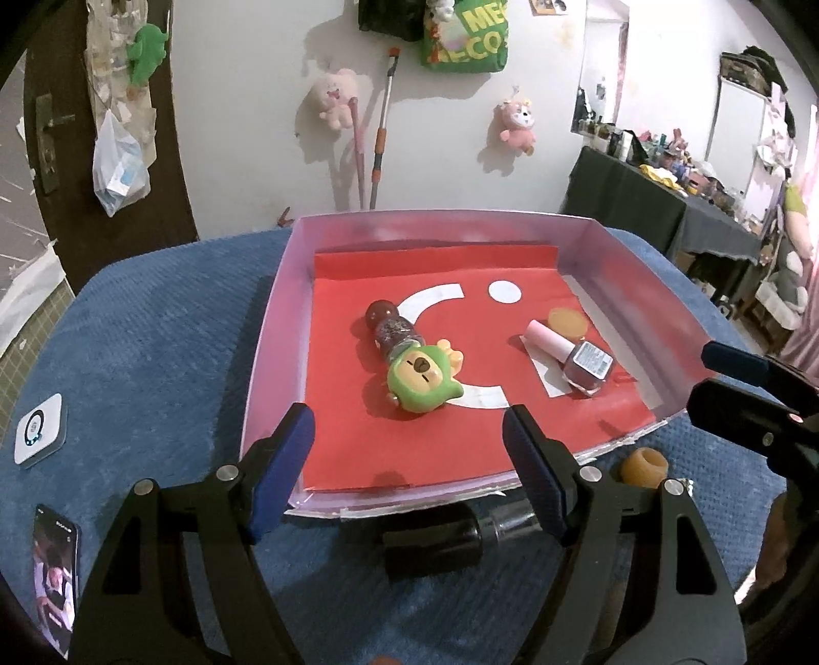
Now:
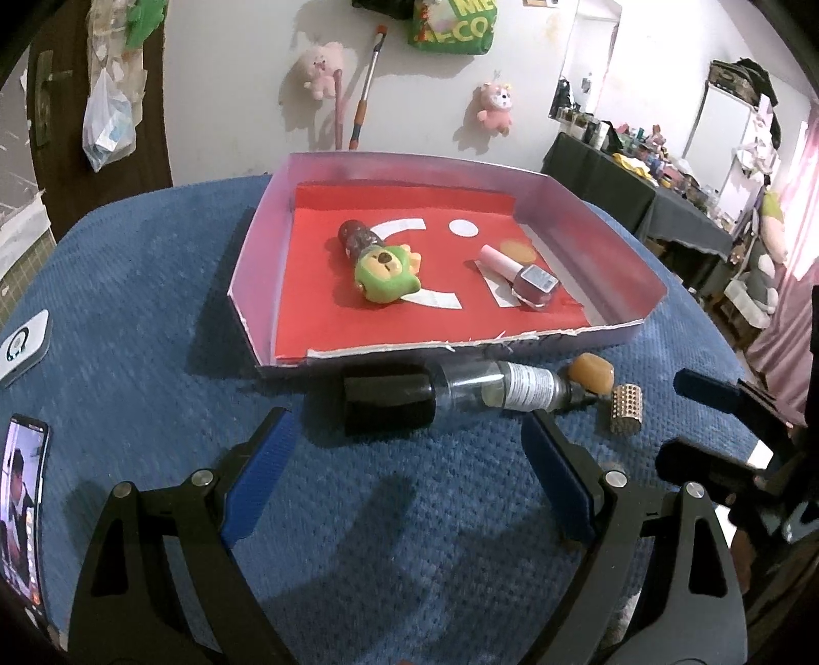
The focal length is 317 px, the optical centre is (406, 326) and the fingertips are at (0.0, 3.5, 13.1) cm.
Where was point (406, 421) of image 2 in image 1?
[450, 563]
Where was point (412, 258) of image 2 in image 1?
[452, 358]
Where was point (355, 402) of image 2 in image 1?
[394, 548]
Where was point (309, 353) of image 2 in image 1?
[341, 513]
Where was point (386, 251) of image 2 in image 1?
[423, 355]
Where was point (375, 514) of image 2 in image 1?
[419, 643]
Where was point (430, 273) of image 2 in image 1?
[472, 362]
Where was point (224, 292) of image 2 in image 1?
[242, 398]
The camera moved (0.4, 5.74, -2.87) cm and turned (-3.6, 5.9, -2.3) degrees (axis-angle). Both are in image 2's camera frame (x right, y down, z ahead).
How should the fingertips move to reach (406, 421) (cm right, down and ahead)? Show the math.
Same point in image 1: (450, 563)
Lens distortion: too large to triangulate
Depth by eye ~ 14.7 cm
Right of the camera = (x - centre x) * depth / focal length = (406 - 406) * 14.7 / 317 = 0.0 cm
Down from the camera = (y - centre y) * depth / focal length = (421 - 326) * 14.7 / 317 = 4.4 cm
Offset = (right, down, depth) - fingertips = (0.0, 4.4, 14.7) - (0.0, 3.5, 13.1) = (0.0, 0.9, 1.6) cm
Between the fingers? maybe
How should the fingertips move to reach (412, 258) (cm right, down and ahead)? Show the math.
Same point in image 1: (452, 358)
Lens distortion: small
Without the rotation = (452, 358) rotated by (3.6, -5.9, 2.3) degrees = (418, 339)
Disparity in y = 339 - 258 = 81 px
Pixels from centre = 339 - 326 = 13 px
Depth = (focal length * move down - pixels from centre * move ahead) / disparity = (317 * 5.74 - 13 * (-2.87)) / 81 = (1819.58 - (-37.31)) / 81 = 1856.89 / 81 = 22.9 cm
Right of the camera ~ 0.4 cm
Down from the camera ~ -5.1 cm
Offset = (right, down, depth) - fingertips = (0.4, -5.1, 22.9) - (0.0, 3.5, 13.1) = (0.4, -8.6, 9.8) cm
Between the fingers? no
